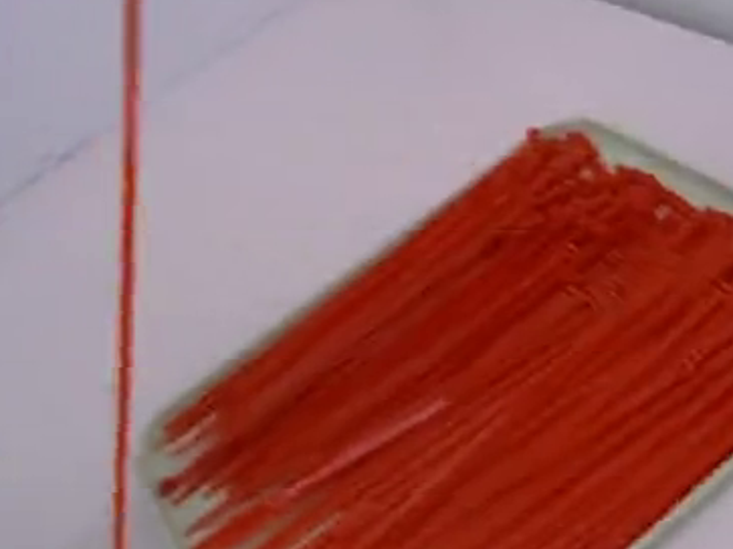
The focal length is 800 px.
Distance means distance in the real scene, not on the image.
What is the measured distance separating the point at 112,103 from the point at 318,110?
0.809 ft

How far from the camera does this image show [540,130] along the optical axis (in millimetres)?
561

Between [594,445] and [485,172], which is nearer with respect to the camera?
[594,445]

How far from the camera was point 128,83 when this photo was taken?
0.798 m

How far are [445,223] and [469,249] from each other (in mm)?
35

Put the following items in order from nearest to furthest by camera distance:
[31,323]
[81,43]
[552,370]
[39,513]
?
[552,370] → [39,513] → [31,323] → [81,43]

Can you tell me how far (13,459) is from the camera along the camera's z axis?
0.545 meters

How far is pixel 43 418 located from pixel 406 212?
29.2 centimetres

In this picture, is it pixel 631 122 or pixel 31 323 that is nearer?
pixel 631 122

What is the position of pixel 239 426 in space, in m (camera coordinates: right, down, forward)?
(-0.076, 0.093, 0.482)

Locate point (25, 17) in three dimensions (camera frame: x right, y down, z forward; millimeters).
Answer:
(-310, -234, 746)

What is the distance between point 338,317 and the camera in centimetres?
51.2

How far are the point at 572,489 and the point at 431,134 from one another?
327 millimetres

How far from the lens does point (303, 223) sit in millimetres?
600

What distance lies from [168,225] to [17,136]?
0.760ft

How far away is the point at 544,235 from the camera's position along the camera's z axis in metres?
0.488

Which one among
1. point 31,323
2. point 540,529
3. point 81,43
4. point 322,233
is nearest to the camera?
point 540,529

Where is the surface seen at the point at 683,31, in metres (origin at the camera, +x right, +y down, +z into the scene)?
(0.241, -0.185, 0.592)

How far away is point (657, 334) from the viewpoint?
411 millimetres

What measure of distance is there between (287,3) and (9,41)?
0.280 metres

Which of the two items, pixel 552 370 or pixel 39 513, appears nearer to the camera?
pixel 552 370

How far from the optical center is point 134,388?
547 millimetres

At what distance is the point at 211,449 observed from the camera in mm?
479
